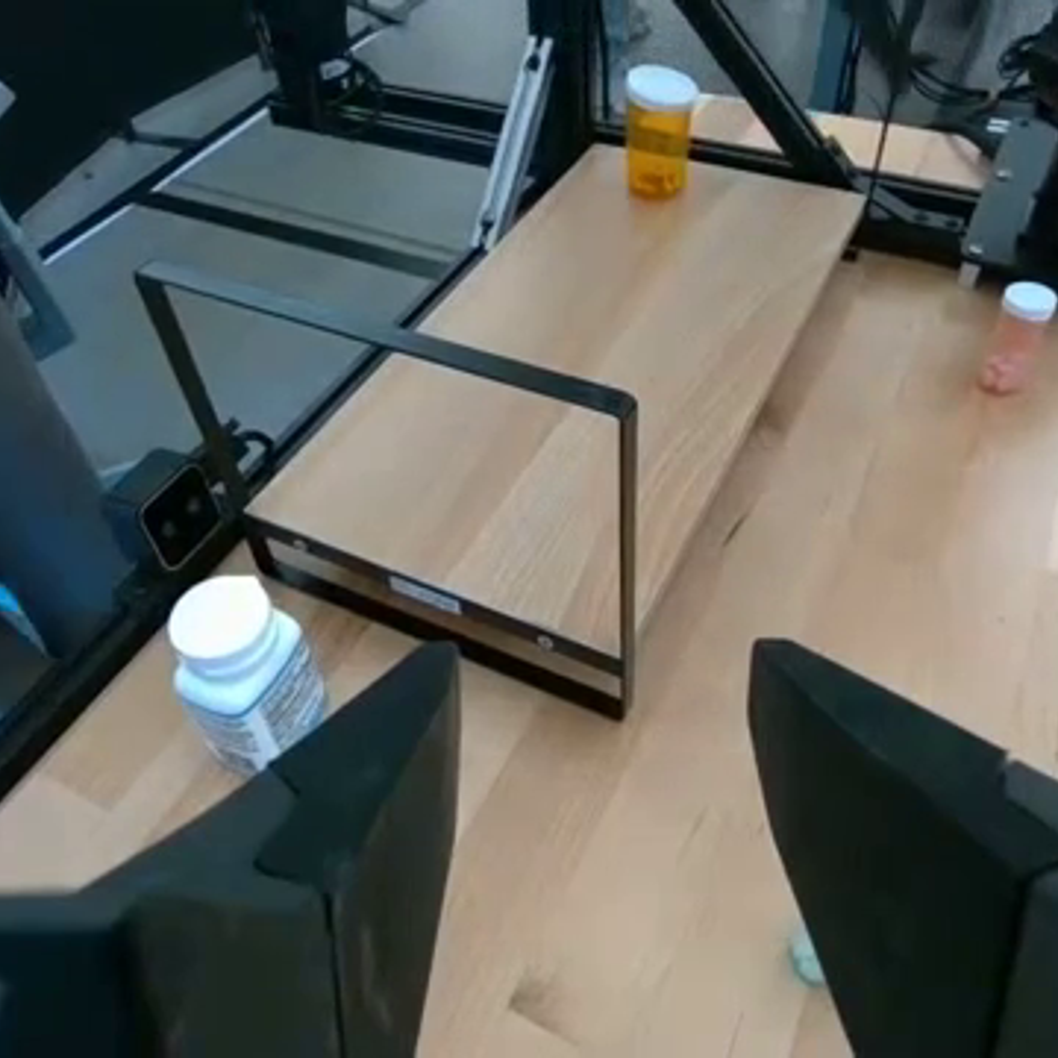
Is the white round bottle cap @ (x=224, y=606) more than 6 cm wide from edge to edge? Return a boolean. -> false
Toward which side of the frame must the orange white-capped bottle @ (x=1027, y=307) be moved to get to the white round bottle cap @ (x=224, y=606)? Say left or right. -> left
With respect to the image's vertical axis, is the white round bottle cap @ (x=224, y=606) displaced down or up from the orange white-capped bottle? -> down
